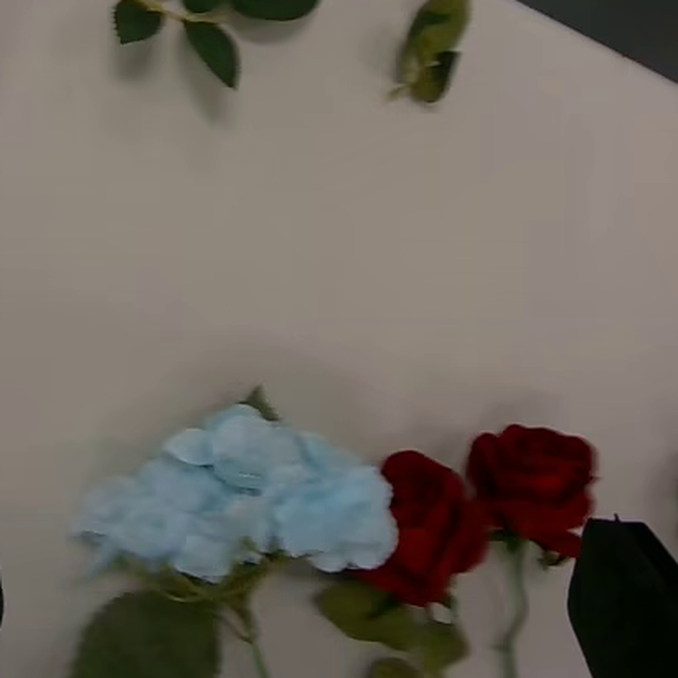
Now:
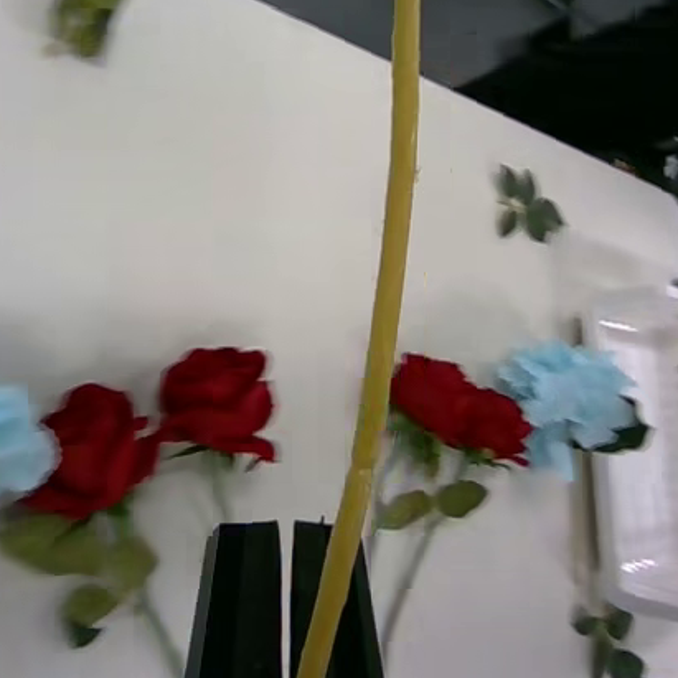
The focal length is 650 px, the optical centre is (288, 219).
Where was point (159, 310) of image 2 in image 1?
[473, 377]
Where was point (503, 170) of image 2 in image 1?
out of view
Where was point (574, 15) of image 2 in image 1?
out of view
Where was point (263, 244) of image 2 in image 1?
[576, 313]
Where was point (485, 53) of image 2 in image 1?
out of view
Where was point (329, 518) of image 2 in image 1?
hidden
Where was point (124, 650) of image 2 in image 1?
out of view
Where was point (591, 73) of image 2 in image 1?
out of view
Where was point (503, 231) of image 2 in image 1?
out of view
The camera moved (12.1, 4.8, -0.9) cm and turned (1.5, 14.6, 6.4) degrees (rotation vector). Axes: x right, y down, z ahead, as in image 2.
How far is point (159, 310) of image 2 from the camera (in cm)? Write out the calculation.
Same point in image 1: (473, 377)
Lens distortion: small
With the camera's turn undone = (473, 377) rotated by (-1.5, -14.6, -6.4) degrees = (320, 376)
Shift in x = 320 - 159 = 161 px
Pixels from centre = 320 - 288 = 32 px
Depth = (focal length · move right - pixels from centre · move ahead) / shift = (650 · 12.1 - 32 · (-0.9)) / 161 = (7865 - (-28.8)) / 161 = 7893.8 / 161 = 49.0 cm
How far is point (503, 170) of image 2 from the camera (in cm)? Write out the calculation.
Same point in image 1: out of view, so can't triangulate
Depth by eye ≈ 81.0 cm
